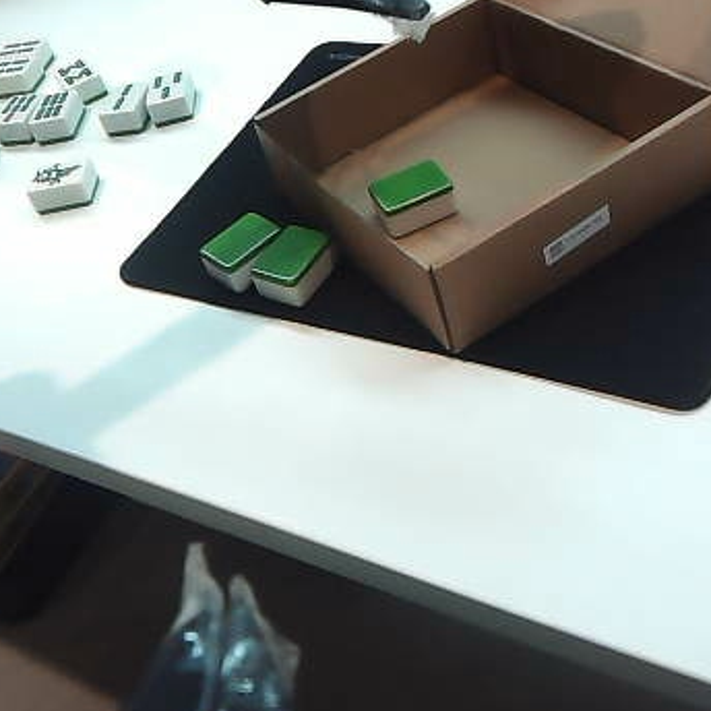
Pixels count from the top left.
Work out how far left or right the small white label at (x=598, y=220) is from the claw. 15.0 centimeters right or so.
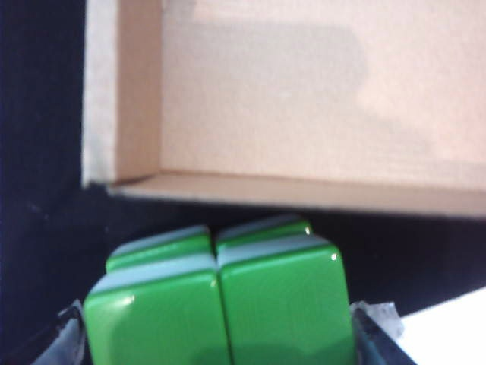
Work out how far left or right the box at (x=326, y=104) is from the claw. 3.8 centimeters right or so.
